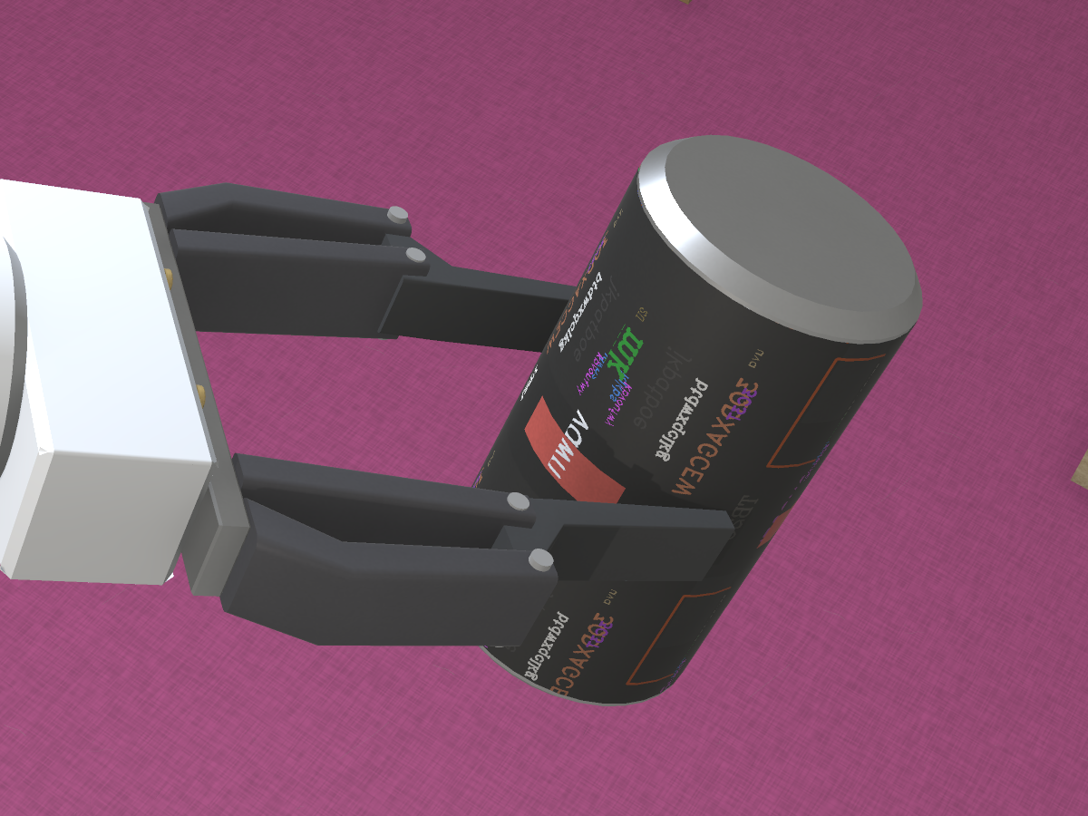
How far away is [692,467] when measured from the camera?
39.1 cm

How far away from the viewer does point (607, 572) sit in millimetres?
391

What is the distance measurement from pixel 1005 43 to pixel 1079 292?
1.245 feet

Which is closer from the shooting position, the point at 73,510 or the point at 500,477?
the point at 73,510

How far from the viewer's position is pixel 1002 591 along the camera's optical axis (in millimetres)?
1705

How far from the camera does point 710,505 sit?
39.8 centimetres

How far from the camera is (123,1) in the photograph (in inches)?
81.21

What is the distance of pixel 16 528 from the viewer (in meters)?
0.332

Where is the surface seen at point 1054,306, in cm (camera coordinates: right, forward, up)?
(52.0, 192.8, 10.3)

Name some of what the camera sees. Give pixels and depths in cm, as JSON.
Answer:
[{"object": "can", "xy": [697, 389], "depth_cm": 38.1}]

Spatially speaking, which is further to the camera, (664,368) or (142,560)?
(664,368)

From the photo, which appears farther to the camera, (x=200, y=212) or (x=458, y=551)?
(x=200, y=212)

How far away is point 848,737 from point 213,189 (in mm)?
1275

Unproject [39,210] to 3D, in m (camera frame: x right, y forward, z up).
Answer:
(-0.098, 0.368, 0.038)

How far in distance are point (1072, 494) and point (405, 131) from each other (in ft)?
2.523

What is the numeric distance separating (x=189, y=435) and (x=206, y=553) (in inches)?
0.84

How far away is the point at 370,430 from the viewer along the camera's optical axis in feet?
5.715

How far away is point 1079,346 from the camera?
74.72 inches
